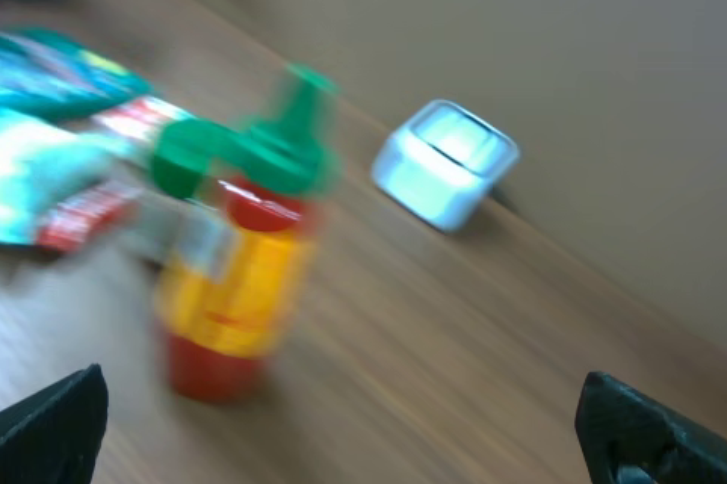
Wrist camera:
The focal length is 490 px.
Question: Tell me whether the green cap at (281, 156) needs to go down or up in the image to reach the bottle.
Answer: down

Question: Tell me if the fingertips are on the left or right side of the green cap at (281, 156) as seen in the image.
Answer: right

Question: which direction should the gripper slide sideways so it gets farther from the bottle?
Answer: right

